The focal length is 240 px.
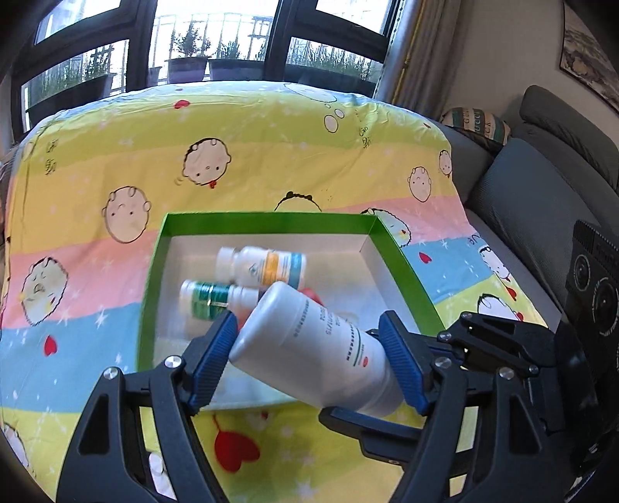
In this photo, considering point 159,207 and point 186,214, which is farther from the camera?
point 159,207

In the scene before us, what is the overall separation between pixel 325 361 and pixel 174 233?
241mm

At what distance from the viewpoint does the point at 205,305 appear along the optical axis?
210 millimetres

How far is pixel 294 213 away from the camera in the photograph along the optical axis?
0.909 feet

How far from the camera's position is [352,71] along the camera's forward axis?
0.993 meters

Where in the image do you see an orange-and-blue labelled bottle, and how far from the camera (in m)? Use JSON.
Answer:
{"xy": [267, 265], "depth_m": 0.241}

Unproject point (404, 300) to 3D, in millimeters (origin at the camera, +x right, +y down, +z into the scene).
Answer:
(112, 56, 266)

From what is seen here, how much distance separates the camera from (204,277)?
0.877 ft

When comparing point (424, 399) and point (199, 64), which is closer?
point (424, 399)

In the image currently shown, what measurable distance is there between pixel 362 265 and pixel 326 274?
6.1 cm

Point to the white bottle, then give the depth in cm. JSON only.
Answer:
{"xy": [313, 348], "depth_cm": 8.4}

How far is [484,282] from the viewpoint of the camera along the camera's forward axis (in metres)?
0.384

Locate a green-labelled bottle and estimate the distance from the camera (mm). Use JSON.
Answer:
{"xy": [213, 300], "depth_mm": 212}

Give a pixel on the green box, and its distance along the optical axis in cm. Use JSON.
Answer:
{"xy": [267, 224], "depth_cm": 27.8}

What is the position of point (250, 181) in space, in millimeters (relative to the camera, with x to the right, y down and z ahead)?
(-96, -114, 357)

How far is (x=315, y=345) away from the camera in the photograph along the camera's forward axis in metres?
0.085

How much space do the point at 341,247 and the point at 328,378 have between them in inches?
10.07

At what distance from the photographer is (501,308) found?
1.115 ft

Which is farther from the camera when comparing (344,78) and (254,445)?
(344,78)

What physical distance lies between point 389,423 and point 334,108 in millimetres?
479

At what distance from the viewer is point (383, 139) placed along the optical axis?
0.436 m

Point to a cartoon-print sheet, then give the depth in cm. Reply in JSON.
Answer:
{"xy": [232, 128], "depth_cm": 30.8}
